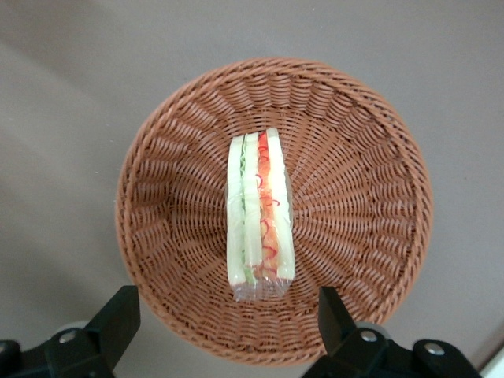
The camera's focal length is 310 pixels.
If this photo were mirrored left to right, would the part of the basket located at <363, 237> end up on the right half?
no

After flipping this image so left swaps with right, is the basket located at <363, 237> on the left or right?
left

